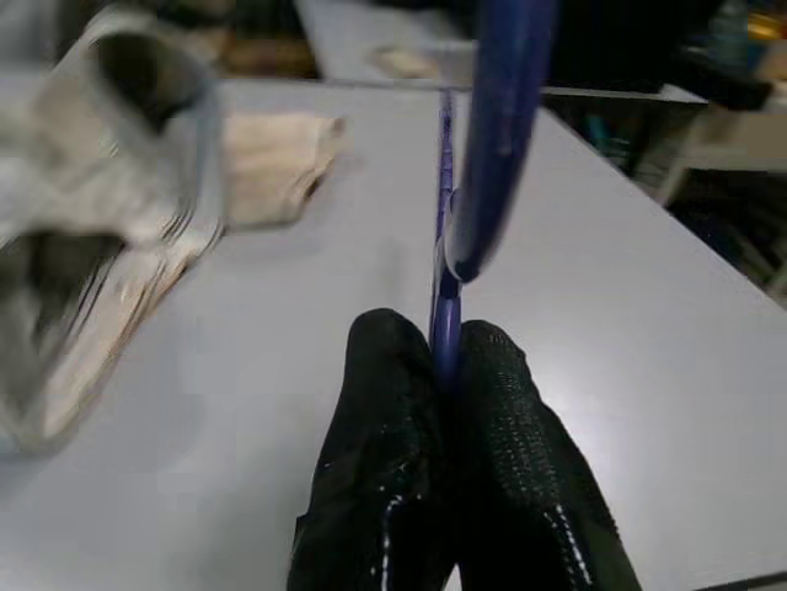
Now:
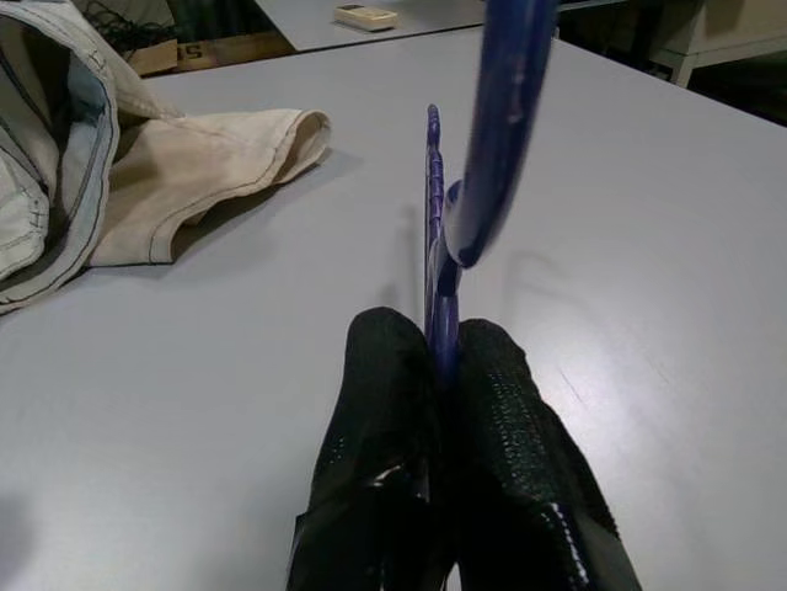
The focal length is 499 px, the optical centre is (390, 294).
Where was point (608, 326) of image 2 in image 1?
hidden
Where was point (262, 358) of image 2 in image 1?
[232, 351]
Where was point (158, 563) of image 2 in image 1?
[122, 483]
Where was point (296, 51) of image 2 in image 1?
[329, 81]
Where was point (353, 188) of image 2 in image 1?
[341, 225]
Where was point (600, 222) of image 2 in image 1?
[531, 298]
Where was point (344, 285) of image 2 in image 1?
[311, 306]
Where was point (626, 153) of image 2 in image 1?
[575, 243]
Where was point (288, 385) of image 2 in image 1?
[246, 376]
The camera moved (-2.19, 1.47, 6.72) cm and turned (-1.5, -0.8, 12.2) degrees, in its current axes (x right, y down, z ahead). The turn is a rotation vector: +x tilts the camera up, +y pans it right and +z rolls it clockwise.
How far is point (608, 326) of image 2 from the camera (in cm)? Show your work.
In image 1: hidden, so can't triangulate
Depth by eye ~ 24.1 cm
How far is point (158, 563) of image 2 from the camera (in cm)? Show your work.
In image 1: (122, 483)
Lens distortion: small
Without the rotation = (122, 483) rotated by (1.5, 0.8, -12.2) degrees = (177, 518)
Disparity in y = 518 - 563 = -45 px
Pixels from centre = 518 - 294 = 224 px
Depth = (focal length * move down - pixels from centre * move ahead) / disparity = (499 * 1.47 - 224 * 6.72) / (-45) = (733.53 - 1505.28) / (-45) = -771.75 / (-45) = 17.1 cm
